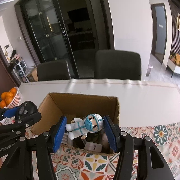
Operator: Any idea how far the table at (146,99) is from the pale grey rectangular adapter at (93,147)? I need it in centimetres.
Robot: roughly 34.8 centimetres
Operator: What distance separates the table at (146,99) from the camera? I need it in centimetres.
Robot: roughly 37.5 centimetres
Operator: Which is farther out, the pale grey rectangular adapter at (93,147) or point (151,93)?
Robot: point (151,93)
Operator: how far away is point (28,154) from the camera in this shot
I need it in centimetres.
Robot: roughly 4.2 centimetres
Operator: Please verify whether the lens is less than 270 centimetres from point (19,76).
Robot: yes
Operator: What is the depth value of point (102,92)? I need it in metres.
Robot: roughly 0.457 metres
